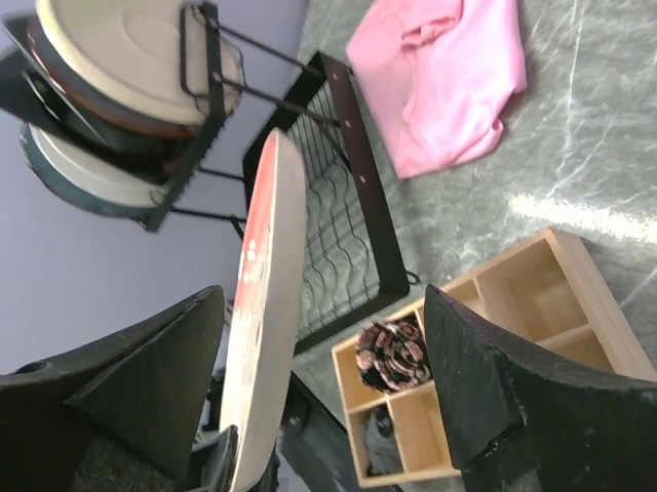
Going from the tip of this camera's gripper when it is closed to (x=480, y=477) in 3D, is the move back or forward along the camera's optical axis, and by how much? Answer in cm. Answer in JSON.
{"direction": "back", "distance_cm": 6.3}

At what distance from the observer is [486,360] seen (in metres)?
0.082

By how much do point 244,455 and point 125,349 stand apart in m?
0.111

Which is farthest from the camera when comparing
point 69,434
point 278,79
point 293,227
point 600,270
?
point 278,79

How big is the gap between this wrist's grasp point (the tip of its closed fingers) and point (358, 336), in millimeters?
314

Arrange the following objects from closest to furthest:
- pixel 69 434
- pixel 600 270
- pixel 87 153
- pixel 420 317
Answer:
1. pixel 69 434
2. pixel 600 270
3. pixel 420 317
4. pixel 87 153

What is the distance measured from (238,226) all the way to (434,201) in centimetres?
36.4

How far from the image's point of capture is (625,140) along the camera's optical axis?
1.075 feet

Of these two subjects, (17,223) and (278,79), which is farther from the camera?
(278,79)

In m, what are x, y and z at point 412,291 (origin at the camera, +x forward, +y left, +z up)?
(0.491, -0.092, -0.058)

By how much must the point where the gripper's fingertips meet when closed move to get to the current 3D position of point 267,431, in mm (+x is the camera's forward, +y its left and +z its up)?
(23, 24, -62)

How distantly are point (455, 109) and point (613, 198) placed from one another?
0.625 ft

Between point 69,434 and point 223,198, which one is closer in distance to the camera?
point 69,434

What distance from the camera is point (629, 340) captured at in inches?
11.68

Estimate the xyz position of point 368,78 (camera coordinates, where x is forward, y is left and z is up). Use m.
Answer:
(0.594, -0.047, 0.244)

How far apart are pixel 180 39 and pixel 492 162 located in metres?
0.374

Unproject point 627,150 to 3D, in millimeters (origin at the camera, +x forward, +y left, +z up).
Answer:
(326, -238, 77)

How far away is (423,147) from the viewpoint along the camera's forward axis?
1.584 ft

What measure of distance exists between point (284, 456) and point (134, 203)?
463 mm

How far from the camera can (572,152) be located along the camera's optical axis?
0.361 metres

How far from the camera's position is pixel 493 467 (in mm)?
79

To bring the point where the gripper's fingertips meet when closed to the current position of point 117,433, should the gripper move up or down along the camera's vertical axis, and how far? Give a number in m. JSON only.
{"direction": "down", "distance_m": 0.018}

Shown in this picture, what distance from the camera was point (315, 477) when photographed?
0.587m

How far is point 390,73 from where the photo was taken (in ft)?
1.828

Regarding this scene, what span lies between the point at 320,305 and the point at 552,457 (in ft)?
1.806

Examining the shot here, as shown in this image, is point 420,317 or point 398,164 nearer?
point 420,317

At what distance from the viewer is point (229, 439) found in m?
0.195
